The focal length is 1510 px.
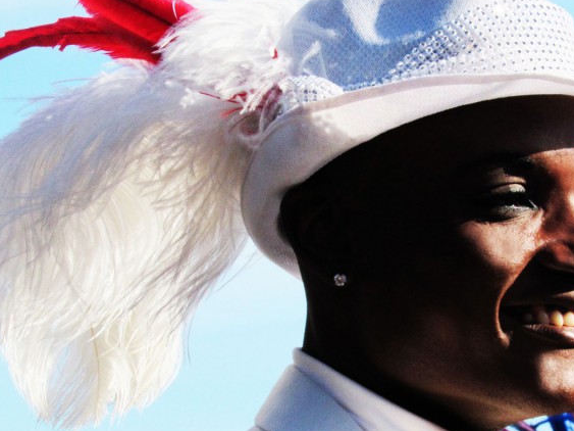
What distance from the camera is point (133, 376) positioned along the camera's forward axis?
2.75 m

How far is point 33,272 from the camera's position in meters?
2.49

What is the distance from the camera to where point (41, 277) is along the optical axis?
2508mm

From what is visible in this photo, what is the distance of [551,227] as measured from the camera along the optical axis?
7.17ft

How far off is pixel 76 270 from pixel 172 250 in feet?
0.54

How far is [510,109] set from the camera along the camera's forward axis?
2.22m

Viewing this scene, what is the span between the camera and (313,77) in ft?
7.51

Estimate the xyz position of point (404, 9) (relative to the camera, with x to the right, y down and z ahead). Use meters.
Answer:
(0.18, -0.32, 2.32)

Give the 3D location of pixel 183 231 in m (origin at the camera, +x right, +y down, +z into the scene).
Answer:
(-0.17, 0.03, 2.52)

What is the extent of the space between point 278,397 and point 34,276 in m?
0.50

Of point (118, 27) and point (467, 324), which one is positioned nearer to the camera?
point (467, 324)

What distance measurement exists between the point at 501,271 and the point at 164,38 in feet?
2.34

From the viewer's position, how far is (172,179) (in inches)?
97.3

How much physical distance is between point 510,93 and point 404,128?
0.17 metres

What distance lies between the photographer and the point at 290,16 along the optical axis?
2550 millimetres

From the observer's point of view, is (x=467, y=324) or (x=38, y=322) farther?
(x=38, y=322)

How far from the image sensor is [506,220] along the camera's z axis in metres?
2.15

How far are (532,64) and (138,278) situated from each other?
0.79 m

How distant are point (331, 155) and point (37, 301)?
610 mm

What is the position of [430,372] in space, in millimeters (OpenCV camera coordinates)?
(209, 227, 2174)
